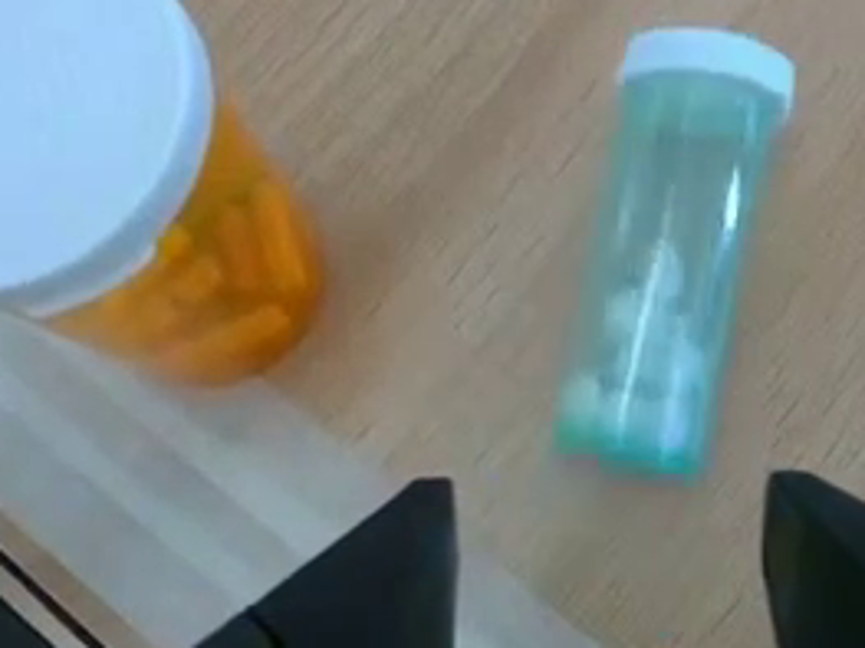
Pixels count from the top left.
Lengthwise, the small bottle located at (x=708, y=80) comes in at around 7.0 centimetres.
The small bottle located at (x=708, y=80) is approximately 2.4 centimetres in width.
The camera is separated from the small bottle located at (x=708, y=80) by 16.6 centimetres.
